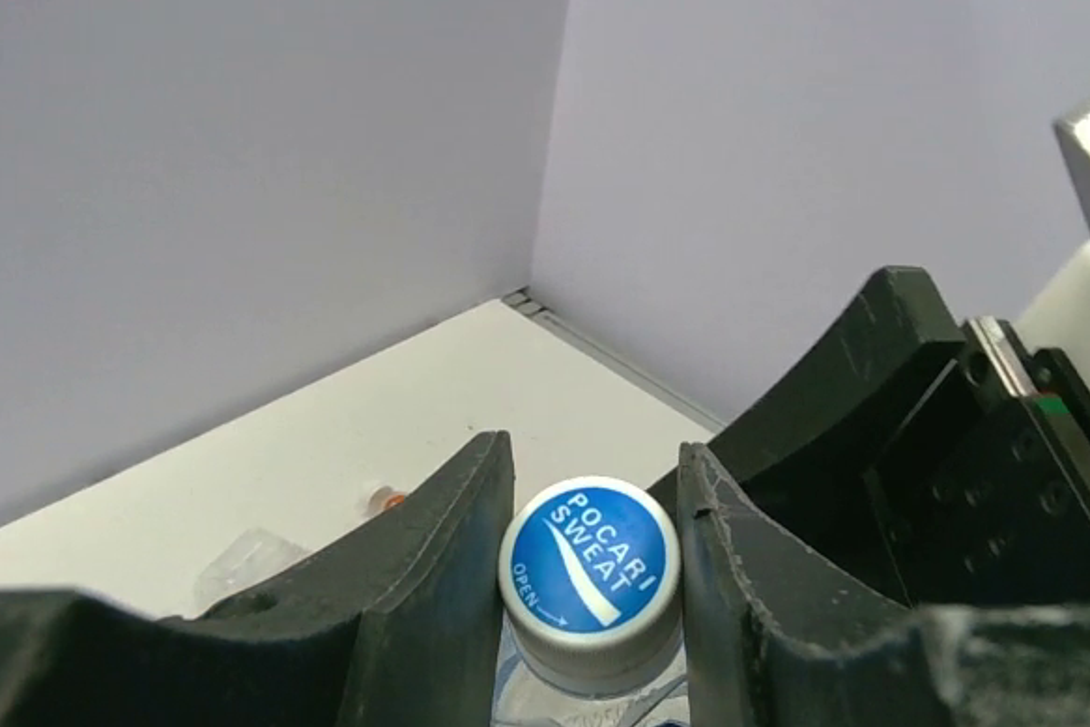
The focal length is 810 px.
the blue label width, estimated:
2.4 centimetres
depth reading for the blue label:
12.4 centimetres
